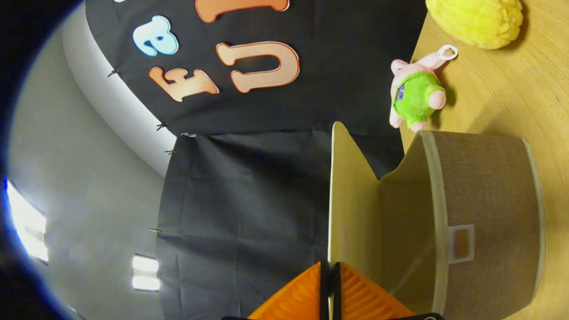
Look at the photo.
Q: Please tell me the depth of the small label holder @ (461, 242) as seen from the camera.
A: Roughly 5 inches.
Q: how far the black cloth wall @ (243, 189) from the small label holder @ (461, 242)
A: About 38 inches apart.
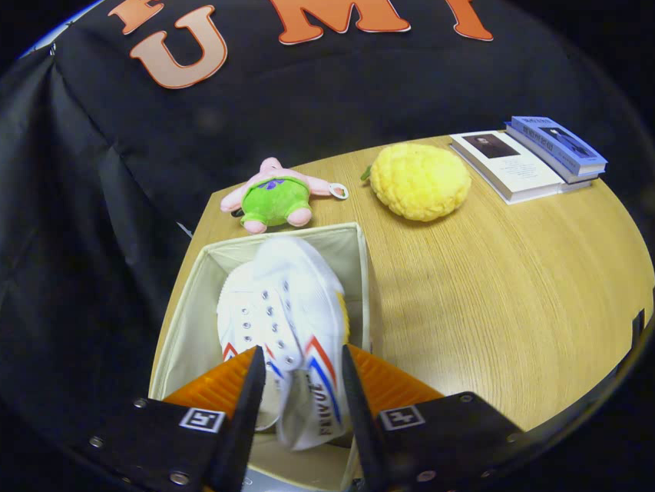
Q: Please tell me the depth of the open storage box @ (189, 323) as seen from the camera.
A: Roughly 10 inches.
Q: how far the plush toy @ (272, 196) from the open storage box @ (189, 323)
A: About 11 inches apart.
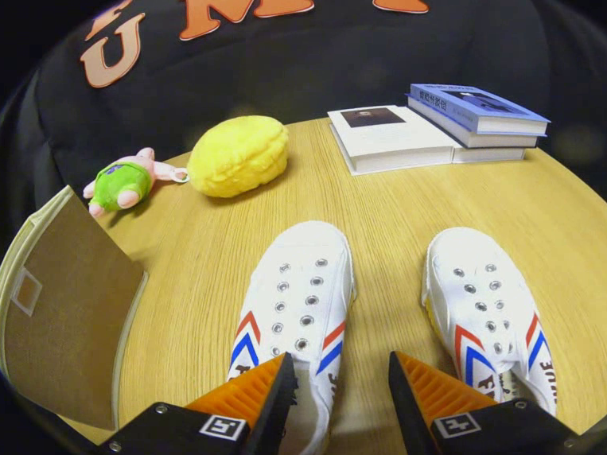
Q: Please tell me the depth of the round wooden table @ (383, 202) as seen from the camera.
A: Roughly 12 inches.
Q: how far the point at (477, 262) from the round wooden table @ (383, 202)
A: About 6 inches apart.
